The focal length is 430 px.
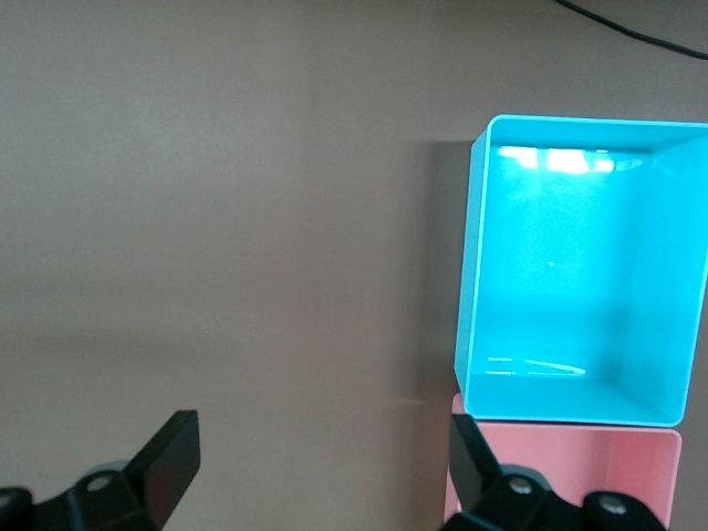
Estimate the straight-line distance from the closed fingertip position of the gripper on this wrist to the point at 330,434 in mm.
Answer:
444

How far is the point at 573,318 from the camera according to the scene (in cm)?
54.9

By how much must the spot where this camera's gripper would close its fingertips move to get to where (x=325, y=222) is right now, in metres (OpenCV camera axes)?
(-0.028, -0.115, 0.372)

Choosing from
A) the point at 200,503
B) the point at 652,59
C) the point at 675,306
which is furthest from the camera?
the point at 200,503

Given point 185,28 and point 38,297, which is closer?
point 185,28

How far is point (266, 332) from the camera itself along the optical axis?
557 mm

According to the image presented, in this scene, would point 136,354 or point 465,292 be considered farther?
point 136,354

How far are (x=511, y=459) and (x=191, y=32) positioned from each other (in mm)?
681

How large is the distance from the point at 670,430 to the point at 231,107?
63.4 cm

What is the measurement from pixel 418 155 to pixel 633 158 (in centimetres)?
26.3

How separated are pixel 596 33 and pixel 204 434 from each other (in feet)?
2.32

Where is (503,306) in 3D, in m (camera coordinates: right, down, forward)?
(0.189, 0.051, 0.549)

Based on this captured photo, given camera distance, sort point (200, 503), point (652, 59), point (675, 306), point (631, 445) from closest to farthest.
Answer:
point (675, 306)
point (652, 59)
point (631, 445)
point (200, 503)

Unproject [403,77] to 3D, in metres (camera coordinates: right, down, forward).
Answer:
(0.055, -0.227, 0.510)

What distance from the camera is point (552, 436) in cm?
57.1

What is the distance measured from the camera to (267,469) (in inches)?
22.99

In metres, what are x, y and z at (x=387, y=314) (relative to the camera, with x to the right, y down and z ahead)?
(0.040, 0.061, 0.551)

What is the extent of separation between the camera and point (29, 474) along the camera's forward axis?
1.934 feet

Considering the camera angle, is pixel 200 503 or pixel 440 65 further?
pixel 200 503

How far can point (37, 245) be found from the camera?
0.55m

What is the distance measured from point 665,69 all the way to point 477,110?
0.744ft

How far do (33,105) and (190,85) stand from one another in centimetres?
19.7

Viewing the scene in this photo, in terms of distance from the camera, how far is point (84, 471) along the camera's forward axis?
1.931 feet

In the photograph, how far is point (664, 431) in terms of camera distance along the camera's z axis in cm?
48.1

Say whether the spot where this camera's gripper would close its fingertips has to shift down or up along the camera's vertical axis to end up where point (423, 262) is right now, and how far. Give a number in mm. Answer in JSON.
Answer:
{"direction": "up", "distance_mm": 65}

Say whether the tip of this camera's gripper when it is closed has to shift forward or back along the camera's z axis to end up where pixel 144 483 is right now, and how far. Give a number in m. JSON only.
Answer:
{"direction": "back", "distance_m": 0.051}

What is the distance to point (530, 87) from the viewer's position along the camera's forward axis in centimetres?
51.0
